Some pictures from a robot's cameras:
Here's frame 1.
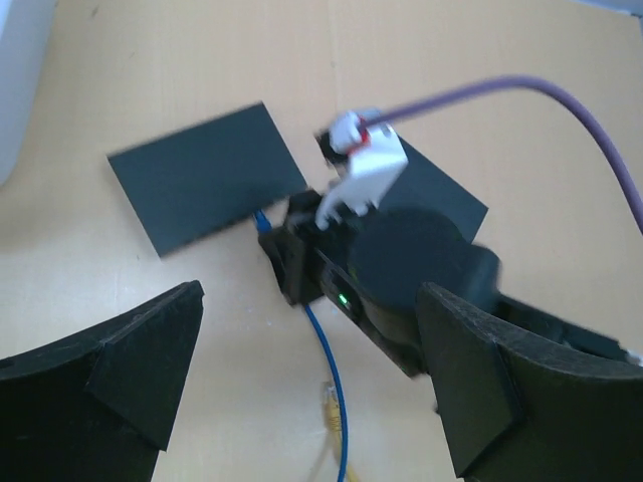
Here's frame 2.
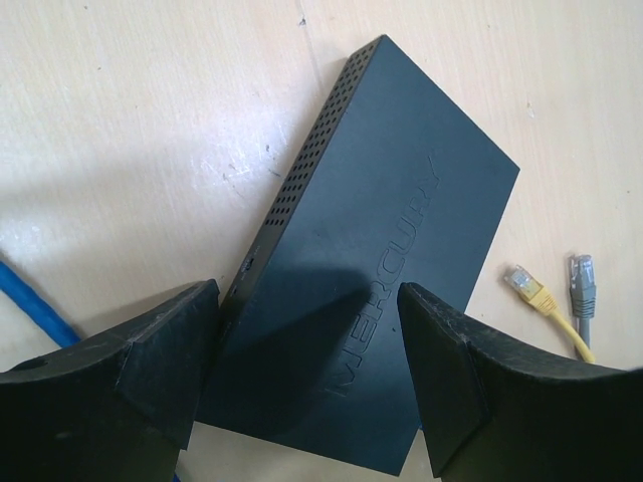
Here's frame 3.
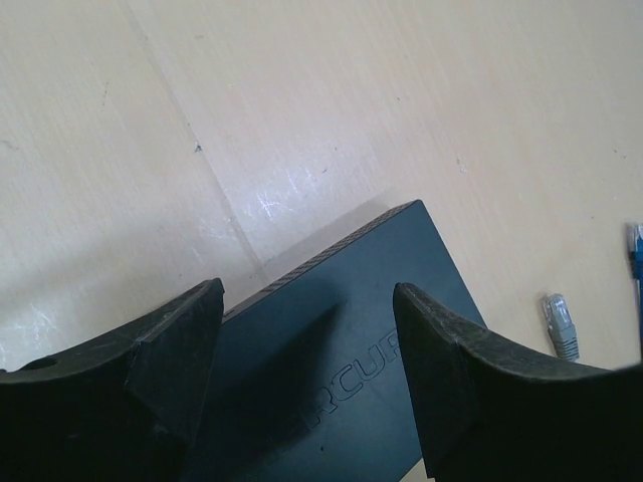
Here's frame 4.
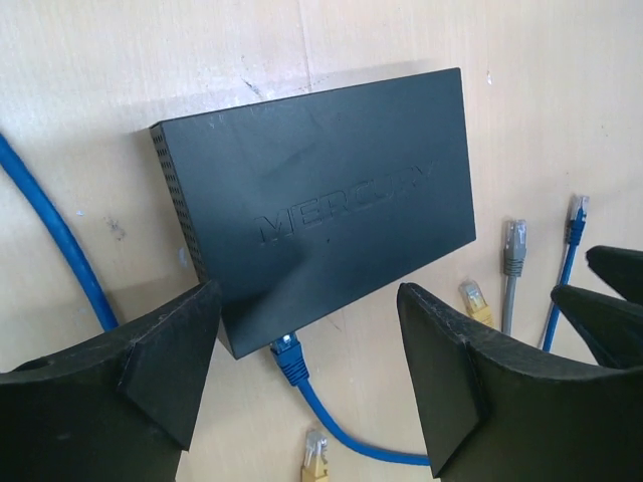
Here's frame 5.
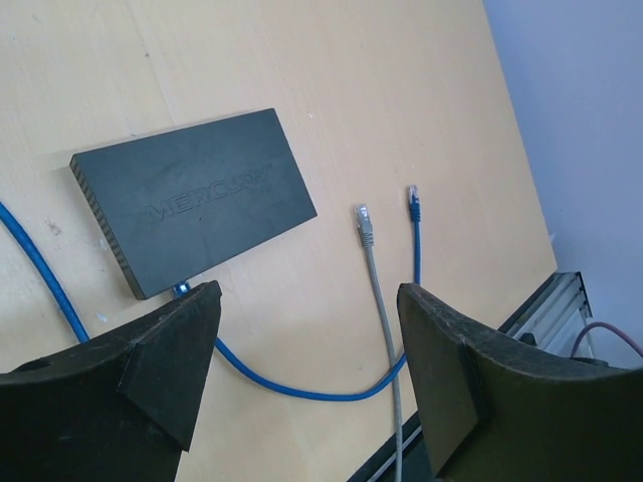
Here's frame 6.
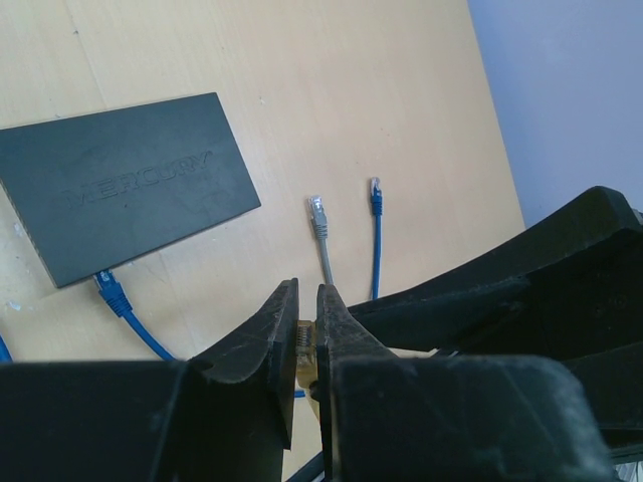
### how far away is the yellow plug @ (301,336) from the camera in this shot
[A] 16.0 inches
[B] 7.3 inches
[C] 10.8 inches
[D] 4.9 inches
[D] 4.9 inches

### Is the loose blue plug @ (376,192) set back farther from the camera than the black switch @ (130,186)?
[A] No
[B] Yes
[B] Yes

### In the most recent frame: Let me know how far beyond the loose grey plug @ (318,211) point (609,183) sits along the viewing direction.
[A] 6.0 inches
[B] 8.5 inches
[B] 8.5 inches

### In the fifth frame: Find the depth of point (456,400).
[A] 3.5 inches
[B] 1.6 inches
[A] 3.5 inches

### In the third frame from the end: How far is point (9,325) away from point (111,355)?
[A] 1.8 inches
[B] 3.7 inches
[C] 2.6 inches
[B] 3.7 inches

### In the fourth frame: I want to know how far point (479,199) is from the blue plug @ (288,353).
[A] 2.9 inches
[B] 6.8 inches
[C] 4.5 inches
[B] 6.8 inches

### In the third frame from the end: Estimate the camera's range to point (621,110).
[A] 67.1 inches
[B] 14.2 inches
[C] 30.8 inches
[B] 14.2 inches

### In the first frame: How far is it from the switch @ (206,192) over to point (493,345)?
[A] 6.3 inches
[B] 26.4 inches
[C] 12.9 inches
[C] 12.9 inches

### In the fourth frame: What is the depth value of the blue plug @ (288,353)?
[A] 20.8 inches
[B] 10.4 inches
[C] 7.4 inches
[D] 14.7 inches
[C] 7.4 inches

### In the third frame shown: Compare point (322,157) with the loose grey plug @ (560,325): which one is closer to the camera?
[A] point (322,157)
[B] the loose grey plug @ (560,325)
[A] point (322,157)

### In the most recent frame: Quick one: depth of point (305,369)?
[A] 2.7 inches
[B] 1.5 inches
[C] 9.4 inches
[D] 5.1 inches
[D] 5.1 inches

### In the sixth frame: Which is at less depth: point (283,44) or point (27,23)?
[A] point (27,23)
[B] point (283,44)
[A] point (27,23)

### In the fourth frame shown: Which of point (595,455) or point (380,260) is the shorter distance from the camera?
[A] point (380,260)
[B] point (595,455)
[B] point (595,455)

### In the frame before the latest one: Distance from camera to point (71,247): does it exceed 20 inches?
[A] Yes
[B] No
[B] No

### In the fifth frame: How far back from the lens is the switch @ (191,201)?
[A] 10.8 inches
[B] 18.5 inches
[A] 10.8 inches

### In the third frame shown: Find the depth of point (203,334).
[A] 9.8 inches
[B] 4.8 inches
[B] 4.8 inches

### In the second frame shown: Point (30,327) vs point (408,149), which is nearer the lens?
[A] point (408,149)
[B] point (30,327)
[B] point (30,327)

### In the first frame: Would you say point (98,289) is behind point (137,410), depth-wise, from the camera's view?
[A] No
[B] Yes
[B] Yes

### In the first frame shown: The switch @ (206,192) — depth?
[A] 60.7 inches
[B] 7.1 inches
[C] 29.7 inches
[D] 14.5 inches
[D] 14.5 inches

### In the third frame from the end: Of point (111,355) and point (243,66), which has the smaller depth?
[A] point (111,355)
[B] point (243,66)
[A] point (111,355)

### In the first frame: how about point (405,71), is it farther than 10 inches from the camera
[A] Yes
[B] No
[A] Yes

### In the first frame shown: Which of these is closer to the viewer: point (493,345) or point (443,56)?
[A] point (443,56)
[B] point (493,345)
[B] point (493,345)

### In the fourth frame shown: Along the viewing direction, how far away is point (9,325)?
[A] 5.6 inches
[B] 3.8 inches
[A] 5.6 inches

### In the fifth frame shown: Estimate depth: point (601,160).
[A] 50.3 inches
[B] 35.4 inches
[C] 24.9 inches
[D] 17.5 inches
[C] 24.9 inches

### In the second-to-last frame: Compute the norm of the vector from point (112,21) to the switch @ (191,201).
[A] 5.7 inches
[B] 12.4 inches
[A] 5.7 inches

